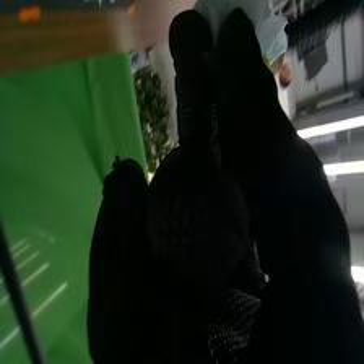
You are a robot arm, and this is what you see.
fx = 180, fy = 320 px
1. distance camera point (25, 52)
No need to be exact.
~300 millimetres
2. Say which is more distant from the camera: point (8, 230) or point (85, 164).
point (85, 164)
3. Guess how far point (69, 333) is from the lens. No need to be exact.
~1152 millimetres
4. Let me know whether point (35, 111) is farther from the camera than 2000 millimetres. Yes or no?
no
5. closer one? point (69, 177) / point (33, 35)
point (33, 35)
